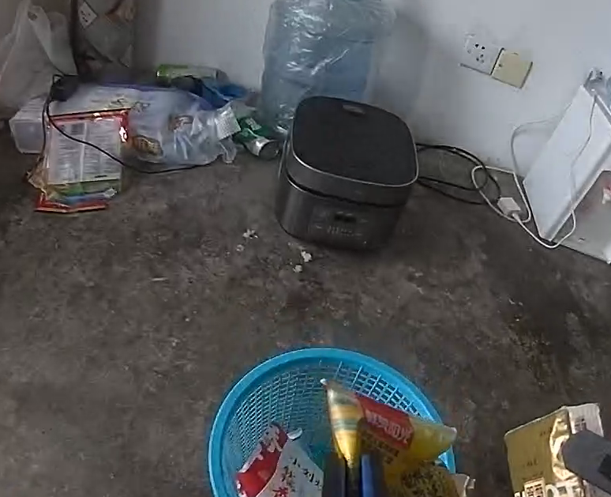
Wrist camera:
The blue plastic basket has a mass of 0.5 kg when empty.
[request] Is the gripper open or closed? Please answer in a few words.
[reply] It appears to be closed.
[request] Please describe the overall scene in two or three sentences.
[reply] The photograph shows a cluttered room with a dark, stained floor and a pale wall fitted with electrical sockets. A dark appliance resembling a rice cooker stands near a large transparent blue bottle, with assorted packaging and cables lying around it. In the foreground, a blue plastic basket contains colourful packets.
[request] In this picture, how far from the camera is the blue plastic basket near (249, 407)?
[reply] approximately 50.5 cm
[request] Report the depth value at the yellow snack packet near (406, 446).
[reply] approximately 12.2 cm
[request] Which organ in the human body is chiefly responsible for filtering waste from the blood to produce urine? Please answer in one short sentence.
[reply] The kidney filters waste from the blood to produce urine.
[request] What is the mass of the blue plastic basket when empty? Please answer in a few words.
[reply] 0.5 kg
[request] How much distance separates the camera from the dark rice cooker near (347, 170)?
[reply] approximately 81.2 cm
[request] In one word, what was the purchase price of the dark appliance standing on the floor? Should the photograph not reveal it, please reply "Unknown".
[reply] Unknown
